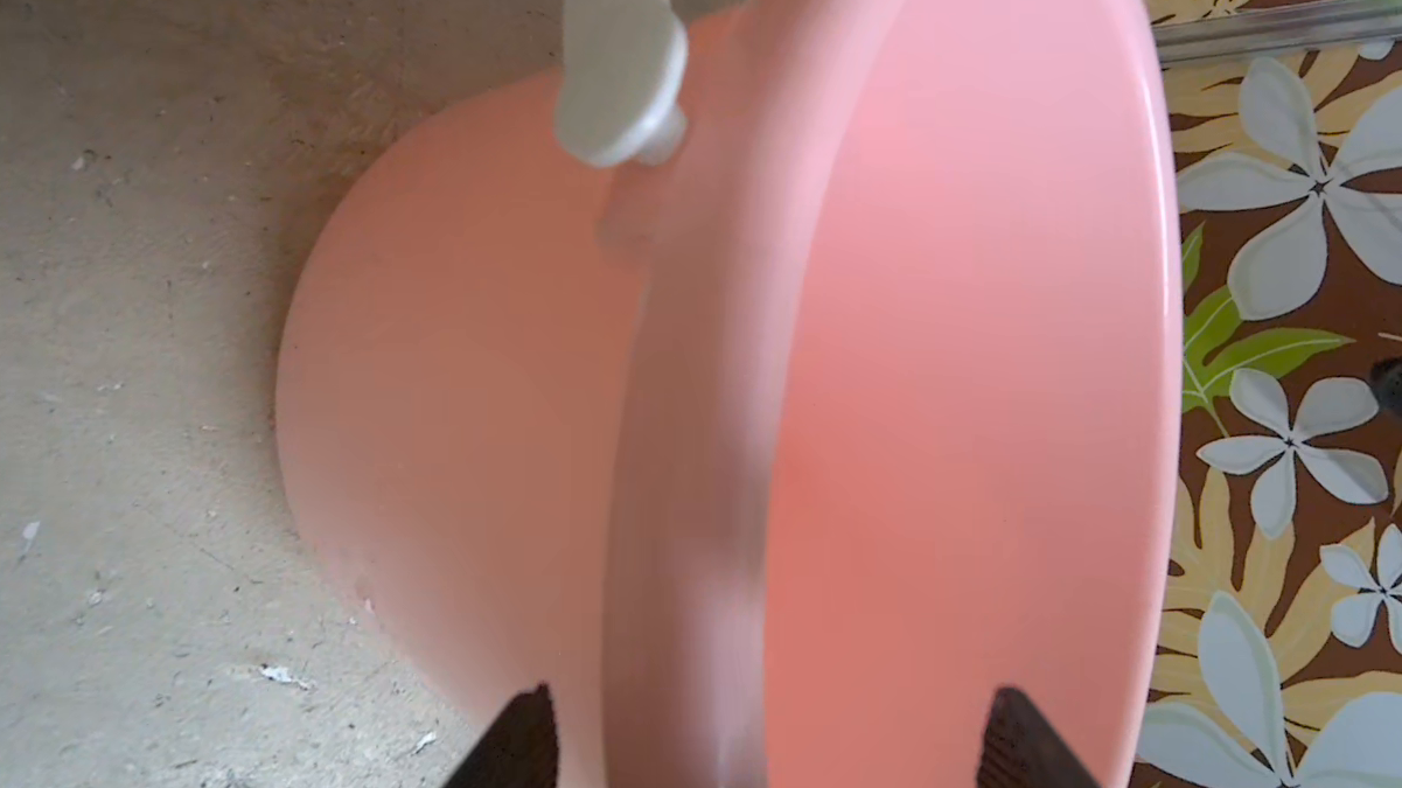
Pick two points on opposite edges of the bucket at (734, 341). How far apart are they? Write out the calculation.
Actual size ≈ 24.4 cm
Edge pixels: (278, 430), (1178, 410)
Size in pixels = sqrt((1178 - 278)^2 + (430 - 410)^2) = 900 px
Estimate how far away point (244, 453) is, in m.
0.204
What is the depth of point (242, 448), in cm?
20.4
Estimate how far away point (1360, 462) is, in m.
0.692
